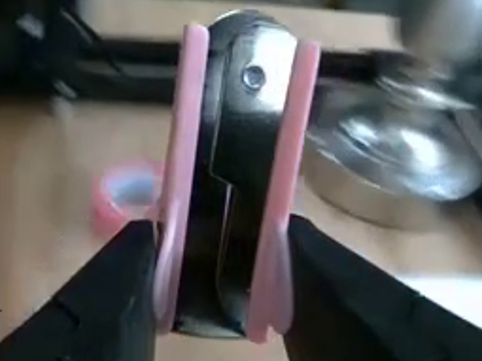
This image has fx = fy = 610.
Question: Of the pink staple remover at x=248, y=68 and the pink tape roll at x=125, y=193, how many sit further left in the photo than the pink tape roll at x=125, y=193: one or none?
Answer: None

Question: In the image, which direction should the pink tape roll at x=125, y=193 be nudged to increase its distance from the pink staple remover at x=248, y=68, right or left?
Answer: Left

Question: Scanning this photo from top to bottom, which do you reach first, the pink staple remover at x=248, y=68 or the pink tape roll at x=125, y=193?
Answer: The pink staple remover

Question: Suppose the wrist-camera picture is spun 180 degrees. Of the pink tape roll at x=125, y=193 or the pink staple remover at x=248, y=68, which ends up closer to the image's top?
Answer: The pink tape roll

